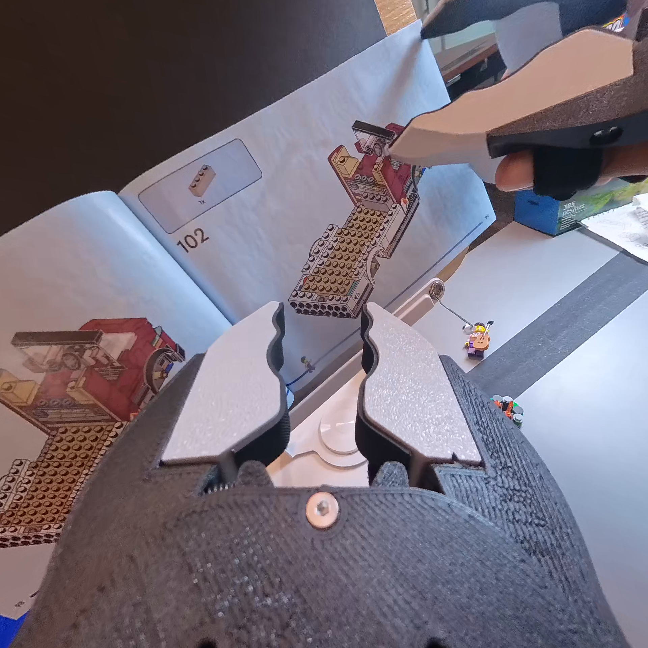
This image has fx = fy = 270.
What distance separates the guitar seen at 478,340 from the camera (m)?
around 0.30 m
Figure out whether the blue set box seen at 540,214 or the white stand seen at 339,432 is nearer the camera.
the white stand
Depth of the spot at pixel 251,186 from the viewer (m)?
around 0.13 m
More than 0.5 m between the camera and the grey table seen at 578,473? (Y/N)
N
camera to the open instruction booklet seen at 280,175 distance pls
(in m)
around 0.13 m
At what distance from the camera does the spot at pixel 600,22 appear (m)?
around 0.12 m
